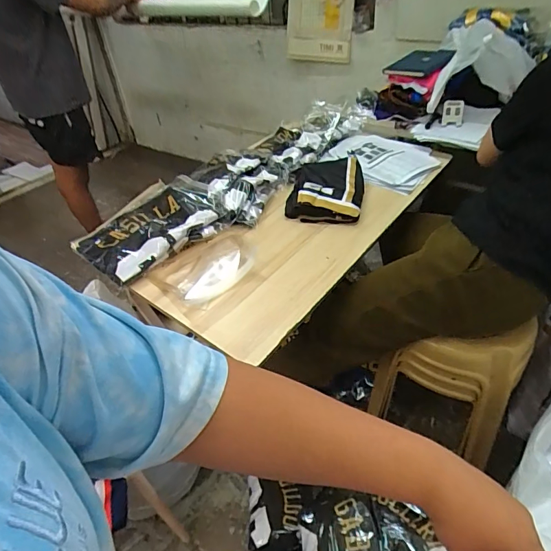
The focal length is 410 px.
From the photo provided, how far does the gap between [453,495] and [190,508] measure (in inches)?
42.26

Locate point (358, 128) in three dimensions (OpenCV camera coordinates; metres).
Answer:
(0.280, -0.498, 1.382)

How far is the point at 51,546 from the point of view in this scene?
0.555 feet

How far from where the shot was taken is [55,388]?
0.760ft

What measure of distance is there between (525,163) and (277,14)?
157.5 centimetres

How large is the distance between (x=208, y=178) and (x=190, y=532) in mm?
964

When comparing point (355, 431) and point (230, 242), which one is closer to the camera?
point (355, 431)

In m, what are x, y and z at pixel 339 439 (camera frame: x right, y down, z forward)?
(0.048, 0.124, 0.310)

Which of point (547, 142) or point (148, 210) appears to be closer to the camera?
point (547, 142)

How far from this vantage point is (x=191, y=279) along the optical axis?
91.4 centimetres

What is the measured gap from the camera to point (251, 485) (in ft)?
3.776

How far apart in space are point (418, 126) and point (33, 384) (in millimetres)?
1359

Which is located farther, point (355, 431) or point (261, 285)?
point (261, 285)

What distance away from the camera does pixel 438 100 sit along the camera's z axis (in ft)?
4.200

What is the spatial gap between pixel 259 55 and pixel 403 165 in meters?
1.269

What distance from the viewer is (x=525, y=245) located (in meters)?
0.822

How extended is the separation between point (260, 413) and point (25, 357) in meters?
0.159

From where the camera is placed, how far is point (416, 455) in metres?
0.319

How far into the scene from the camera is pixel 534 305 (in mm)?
790

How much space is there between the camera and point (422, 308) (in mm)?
873

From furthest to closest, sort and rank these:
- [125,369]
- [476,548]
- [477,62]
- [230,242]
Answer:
[477,62] > [230,242] > [476,548] > [125,369]

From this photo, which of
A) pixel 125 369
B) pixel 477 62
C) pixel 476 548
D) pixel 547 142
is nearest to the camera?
pixel 125 369

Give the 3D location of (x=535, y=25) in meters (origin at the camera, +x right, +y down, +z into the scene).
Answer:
(0.827, -0.794, 1.300)
